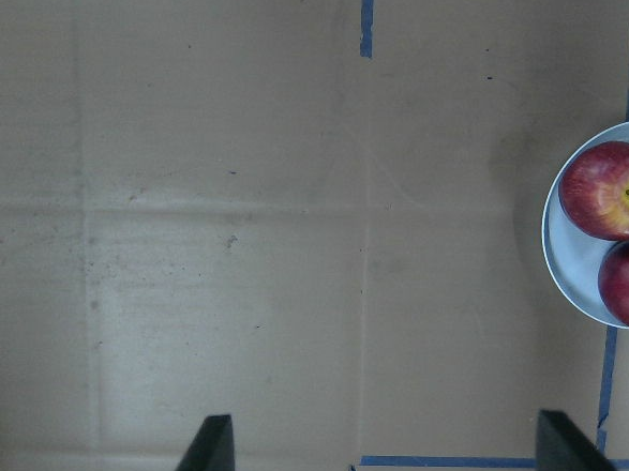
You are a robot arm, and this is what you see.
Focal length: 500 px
<question>how far ahead of the gripper tips is the plate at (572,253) along its axis</question>
<answer>Close to 28.8 cm.</answer>
<question>What's the sideways correction so the jaws line up with the plate?</question>
<answer>That's 18.8 cm right.</answer>
<question>how much up/down does the arm need to go, in the gripper's own frame, to face the plate straight on</question>
<answer>2.3 cm up in the tool frame.</answer>
